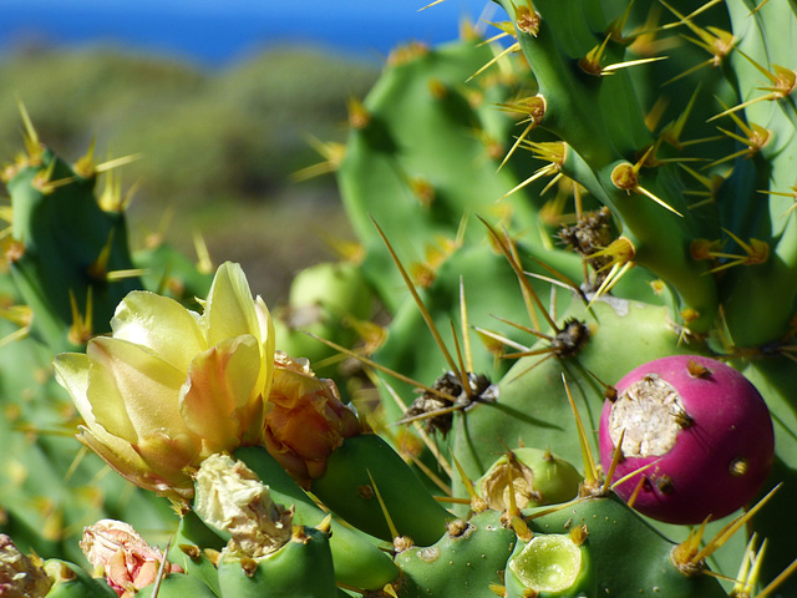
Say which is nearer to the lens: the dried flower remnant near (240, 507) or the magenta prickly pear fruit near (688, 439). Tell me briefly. The dried flower remnant, it seems.
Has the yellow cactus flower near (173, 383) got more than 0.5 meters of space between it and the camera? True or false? false
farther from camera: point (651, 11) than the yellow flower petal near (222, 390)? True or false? true
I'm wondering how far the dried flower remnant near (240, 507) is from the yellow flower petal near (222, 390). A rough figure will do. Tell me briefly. About 0.04 meters apart.
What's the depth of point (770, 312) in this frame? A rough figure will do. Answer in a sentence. That's 0.46 meters.
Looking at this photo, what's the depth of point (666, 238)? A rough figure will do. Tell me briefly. Somewhere near 0.44 meters.
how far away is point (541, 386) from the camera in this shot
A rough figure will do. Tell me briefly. Approximately 0.50 meters.
